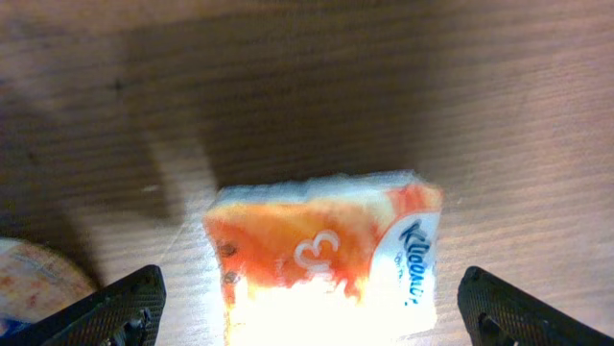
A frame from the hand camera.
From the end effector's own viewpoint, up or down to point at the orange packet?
Up.
